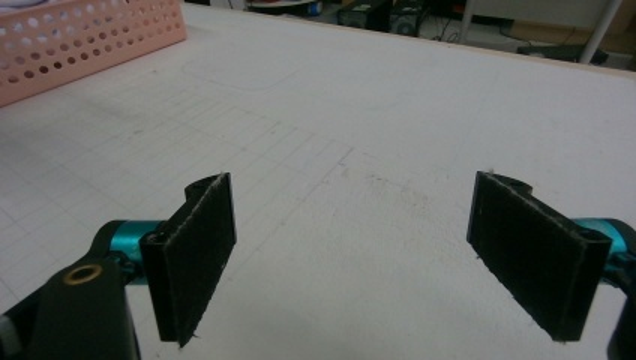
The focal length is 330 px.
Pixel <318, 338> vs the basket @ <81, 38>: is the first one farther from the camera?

no

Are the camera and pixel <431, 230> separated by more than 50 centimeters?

no

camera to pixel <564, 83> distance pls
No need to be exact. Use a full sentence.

The camera sees pixel <564, 83> at a depth of 34 centimeters.

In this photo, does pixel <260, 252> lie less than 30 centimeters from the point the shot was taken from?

yes

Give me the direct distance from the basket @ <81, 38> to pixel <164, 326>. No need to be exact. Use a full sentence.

Taking depth into account, the basket @ <81, 38> and pixel <164, 326> are 45 centimeters apart.

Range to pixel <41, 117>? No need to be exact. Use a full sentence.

Relative to the camera, pixel <41, 117> sits at a depth of 33 centimeters.

